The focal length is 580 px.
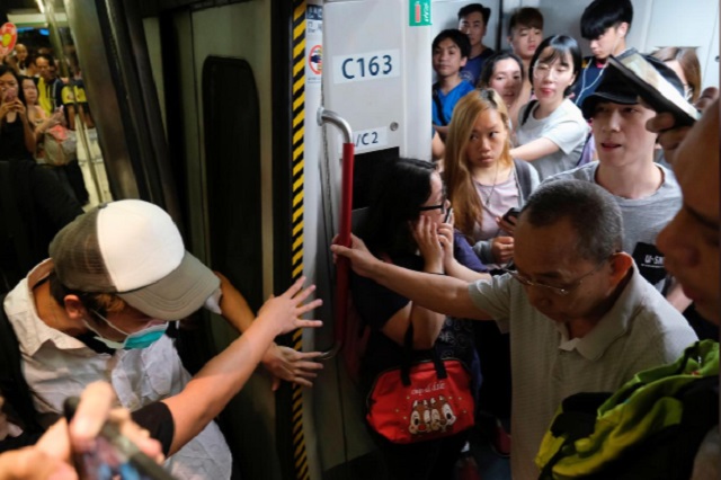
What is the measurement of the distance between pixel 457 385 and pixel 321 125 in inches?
45.0

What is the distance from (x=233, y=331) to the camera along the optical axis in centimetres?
260

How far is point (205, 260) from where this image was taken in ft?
9.18

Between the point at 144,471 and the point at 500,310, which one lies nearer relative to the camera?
the point at 144,471

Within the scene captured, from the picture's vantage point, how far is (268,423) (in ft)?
8.21

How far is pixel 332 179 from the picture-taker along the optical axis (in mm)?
2268

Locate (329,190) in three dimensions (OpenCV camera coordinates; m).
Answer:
(-0.12, -0.19, 2.28)

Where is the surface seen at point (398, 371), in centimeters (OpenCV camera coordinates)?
(15, 51, 227)

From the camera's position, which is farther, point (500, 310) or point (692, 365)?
point (500, 310)

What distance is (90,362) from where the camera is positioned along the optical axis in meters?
1.71

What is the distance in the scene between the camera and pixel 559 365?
170cm

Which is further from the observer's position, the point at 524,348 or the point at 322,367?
the point at 322,367

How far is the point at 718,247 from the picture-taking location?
2.47ft

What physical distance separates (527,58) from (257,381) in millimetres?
3836

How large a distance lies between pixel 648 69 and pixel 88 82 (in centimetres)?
215

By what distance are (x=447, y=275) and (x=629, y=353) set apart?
88 cm

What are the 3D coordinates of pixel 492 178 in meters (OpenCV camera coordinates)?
(0.68, -0.31, 2.97)

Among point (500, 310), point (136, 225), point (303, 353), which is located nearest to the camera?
point (136, 225)

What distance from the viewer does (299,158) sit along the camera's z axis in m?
2.03

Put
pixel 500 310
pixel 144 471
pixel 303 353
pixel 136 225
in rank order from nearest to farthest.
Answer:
pixel 144 471 → pixel 136 225 → pixel 500 310 → pixel 303 353

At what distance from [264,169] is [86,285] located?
786 mm

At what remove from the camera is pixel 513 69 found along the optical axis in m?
4.32

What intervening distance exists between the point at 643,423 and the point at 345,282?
136 cm
